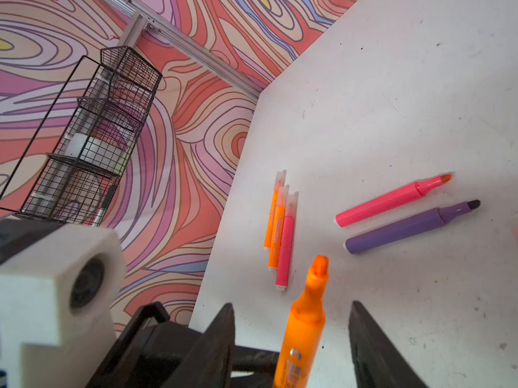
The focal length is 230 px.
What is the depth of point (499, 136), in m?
0.17
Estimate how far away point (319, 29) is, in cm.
55.2
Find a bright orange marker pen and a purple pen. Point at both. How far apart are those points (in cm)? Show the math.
Bright orange marker pen: pixel (304, 353), depth ~ 9.6 cm
Purple pen: pixel (436, 217), depth ~ 17.9 cm
Gap across the image ~ 11.9 cm
Depth gap = 17.9 - 9.6 = 8.3 cm
Straight-line distance = sqrt(gap across the image**2 + depth gap**2) = sqrt(11.9**2 + 8.3**2) = 14.5 cm
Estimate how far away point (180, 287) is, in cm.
62.4
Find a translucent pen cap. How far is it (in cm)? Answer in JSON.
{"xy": [292, 199], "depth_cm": 37.4}
